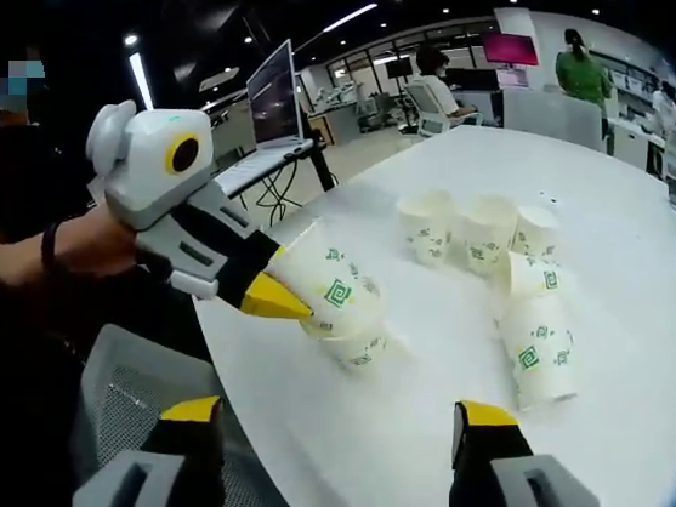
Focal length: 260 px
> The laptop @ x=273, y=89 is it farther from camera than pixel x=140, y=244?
Yes.
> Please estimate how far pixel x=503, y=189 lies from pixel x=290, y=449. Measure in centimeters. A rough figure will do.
~56 cm.
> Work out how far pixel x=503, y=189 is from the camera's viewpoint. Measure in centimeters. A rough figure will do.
~43 cm.
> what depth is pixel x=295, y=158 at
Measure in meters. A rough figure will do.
~0.49 m.
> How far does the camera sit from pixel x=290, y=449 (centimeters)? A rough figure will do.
~19 cm.
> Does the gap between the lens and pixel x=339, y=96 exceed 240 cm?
Yes.
